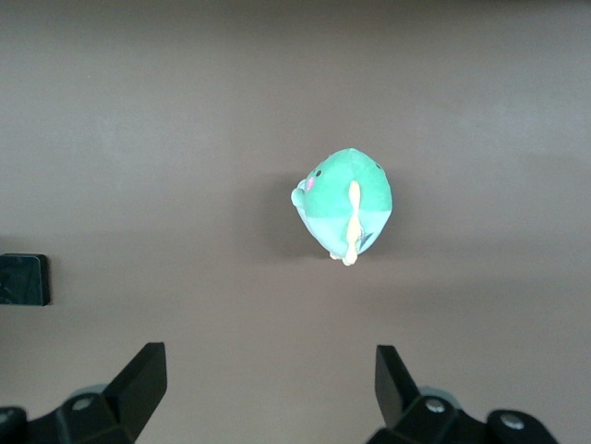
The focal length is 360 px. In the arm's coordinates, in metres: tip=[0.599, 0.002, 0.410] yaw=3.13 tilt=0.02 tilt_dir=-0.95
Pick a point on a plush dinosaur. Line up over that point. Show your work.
Plush dinosaur: at (343, 199)
Spot straight below the gripper: (292, 235)
Offset right in the image: about 0.060 m
Offset up in the image: about 0.063 m
Image right, in the arm's axes = (cos(yaw), sin(yaw)) = (cos(3.13), sin(3.13)) = (-1.000, 0.012)
Image up, in the arm's axes = (-sin(yaw), cos(yaw)) = (-0.012, -1.000)
Move = offset right * image right + offset up * image up = 0.060 * (-1.000, 0.012) + 0.063 * (-0.012, -1.000) = (-0.061, -0.062) m
Target = tip + move = (0.599, 0.002) + (-0.061, -0.062) = (0.538, -0.060) m
Length of the move = sqrt((-0.061)^2 + (-0.062)^2) = 0.087 m
Already lined up (within 0.02 m)? 0.087 >= 0.02, so no
